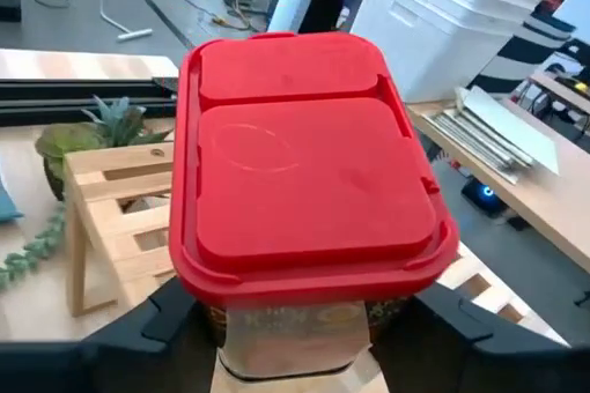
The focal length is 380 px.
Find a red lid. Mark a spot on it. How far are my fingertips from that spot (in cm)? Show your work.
Where the fingertips would meet: pixel (291, 269), depth ≈ 10.9 cm
Red lid: pixel (311, 221), depth ≈ 5.8 cm
Ahead = object depth - fingertip depth = 5.8 - 10.9 = -5.1 cm
Right of the fingertips ≈ -0.2 cm
Down from the fingertips ≈ -1.6 cm
Straight-line distance = √(ahead² + right² + down²) = √((-5.1)² + (-0.2)² + (-1.6)²) = 5.3 cm
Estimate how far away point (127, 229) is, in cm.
19.6
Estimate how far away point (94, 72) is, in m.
0.575
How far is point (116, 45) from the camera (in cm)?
225.2
